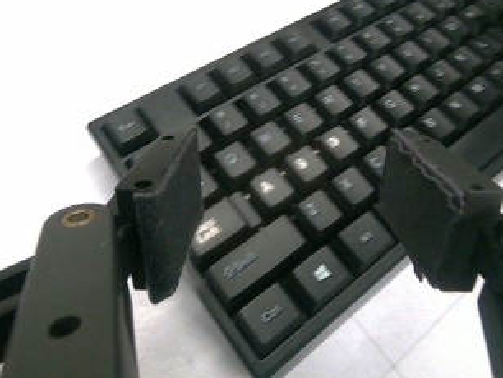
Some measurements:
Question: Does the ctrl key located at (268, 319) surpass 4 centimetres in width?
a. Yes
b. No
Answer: b

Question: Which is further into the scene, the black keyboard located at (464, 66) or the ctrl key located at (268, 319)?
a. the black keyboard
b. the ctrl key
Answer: a

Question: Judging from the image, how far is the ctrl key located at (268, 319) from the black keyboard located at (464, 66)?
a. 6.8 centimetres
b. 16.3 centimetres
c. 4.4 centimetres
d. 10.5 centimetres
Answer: b

